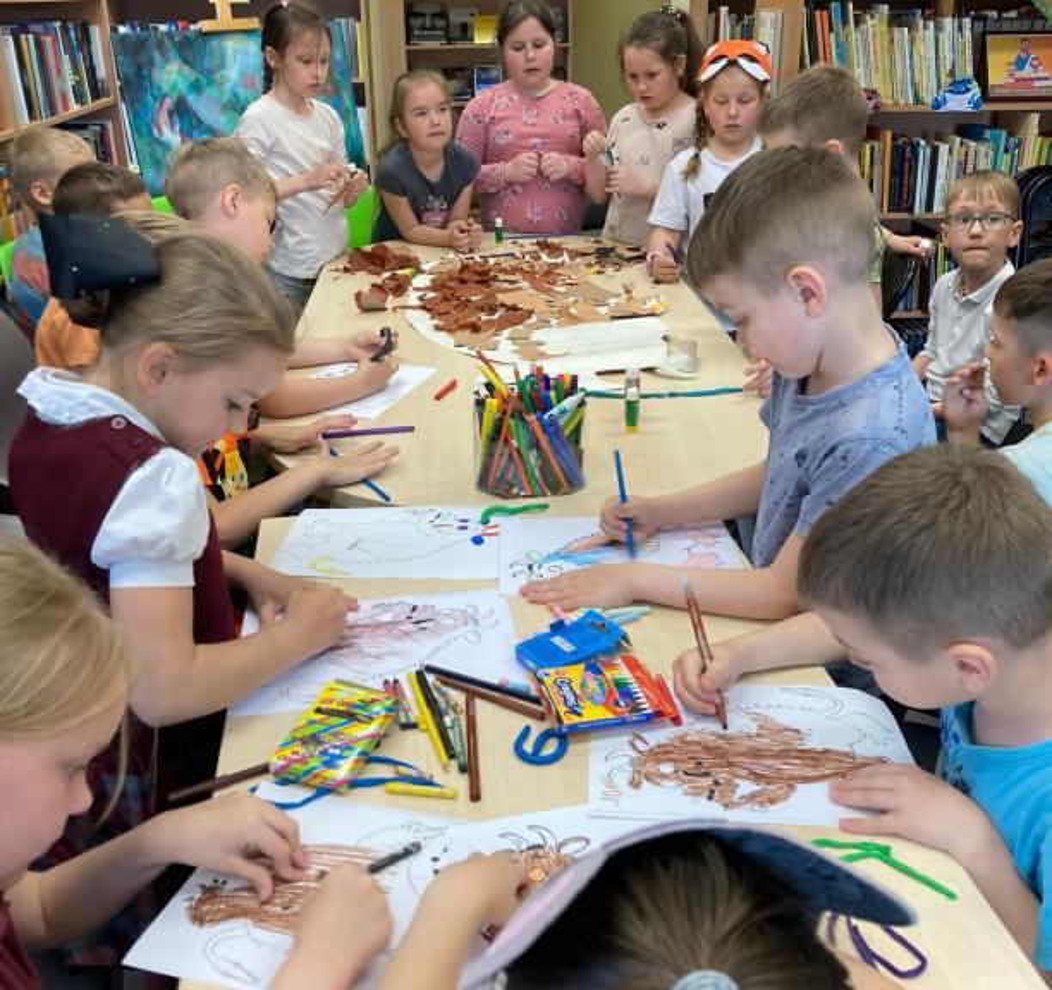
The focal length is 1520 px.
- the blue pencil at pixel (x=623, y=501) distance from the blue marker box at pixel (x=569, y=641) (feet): 1
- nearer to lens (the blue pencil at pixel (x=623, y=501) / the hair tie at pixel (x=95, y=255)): hair tie
